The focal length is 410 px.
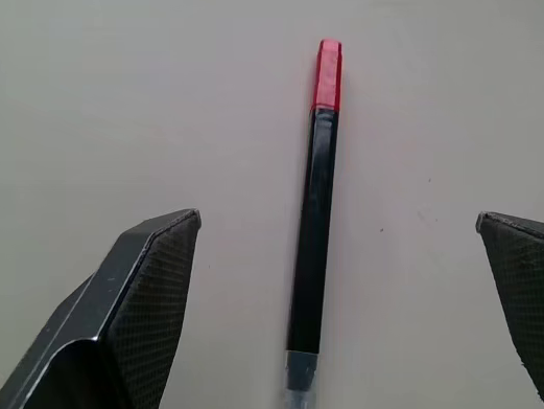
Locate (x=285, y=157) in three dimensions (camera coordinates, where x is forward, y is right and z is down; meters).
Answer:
(0.167, 0.006, -0.019)

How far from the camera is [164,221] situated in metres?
0.089

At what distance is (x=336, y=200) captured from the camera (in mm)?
161

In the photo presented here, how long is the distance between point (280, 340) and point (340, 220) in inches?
1.97

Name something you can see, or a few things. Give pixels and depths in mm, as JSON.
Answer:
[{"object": "marker", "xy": [311, 243], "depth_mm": 145}, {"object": "red cap", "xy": [329, 74], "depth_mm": 172}]

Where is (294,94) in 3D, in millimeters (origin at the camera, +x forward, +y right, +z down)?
(179, 10, -48)

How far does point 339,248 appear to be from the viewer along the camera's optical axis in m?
0.154

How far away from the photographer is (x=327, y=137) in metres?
0.161

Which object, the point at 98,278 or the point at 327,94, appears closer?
the point at 98,278

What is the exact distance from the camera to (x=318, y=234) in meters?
0.146

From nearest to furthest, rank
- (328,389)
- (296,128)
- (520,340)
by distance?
1. (520,340)
2. (328,389)
3. (296,128)

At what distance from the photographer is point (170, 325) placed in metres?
0.080

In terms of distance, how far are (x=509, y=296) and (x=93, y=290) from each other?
84 millimetres

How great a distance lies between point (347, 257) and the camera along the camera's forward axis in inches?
6.05

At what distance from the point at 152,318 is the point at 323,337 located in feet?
0.275

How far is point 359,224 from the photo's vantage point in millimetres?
159

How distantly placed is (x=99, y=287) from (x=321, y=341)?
0.313ft

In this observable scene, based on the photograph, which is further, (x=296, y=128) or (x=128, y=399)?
(x=296, y=128)
